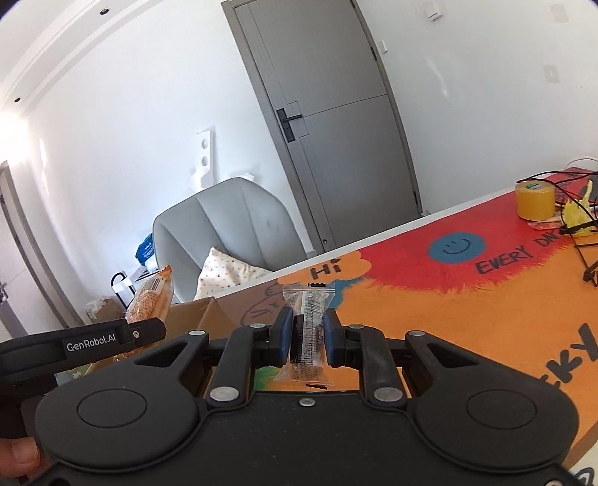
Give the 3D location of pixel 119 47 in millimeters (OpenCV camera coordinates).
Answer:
(-1390, -1476, 1312)

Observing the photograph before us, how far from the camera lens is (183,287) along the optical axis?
768mm

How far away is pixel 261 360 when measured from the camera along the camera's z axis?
0.297 feet

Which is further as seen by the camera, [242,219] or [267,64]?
[267,64]

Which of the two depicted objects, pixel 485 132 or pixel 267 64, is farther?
pixel 267 64

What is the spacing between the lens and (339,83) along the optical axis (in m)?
1.60

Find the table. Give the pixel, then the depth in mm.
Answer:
(448, 307), 291 mm

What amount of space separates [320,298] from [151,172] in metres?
2.03

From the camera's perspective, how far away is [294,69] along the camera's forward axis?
1544mm

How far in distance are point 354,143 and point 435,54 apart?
879 millimetres

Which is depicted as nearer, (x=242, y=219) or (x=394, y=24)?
(x=242, y=219)

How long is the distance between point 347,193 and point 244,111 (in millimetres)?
886

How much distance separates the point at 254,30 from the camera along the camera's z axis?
55.45 inches

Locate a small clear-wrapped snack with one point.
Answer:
(308,329)

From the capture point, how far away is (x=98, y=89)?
1420mm

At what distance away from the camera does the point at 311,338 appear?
0.12 m

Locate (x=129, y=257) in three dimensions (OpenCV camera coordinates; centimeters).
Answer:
(-145.6, 9.2, 196.7)

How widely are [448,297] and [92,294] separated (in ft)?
9.46

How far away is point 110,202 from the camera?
1781 millimetres
